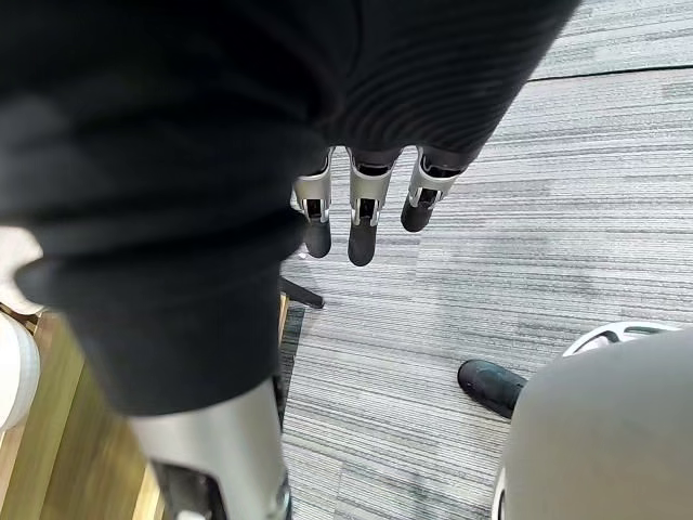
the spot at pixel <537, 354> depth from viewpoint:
52.4 cm
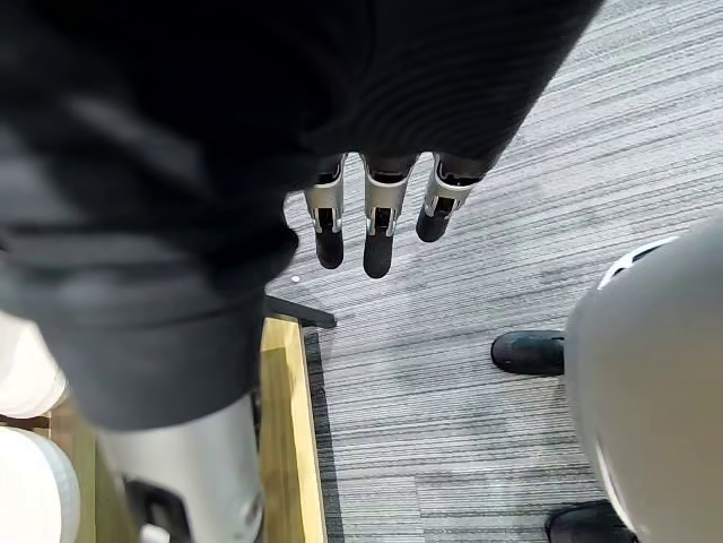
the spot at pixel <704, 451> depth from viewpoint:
14.2 cm
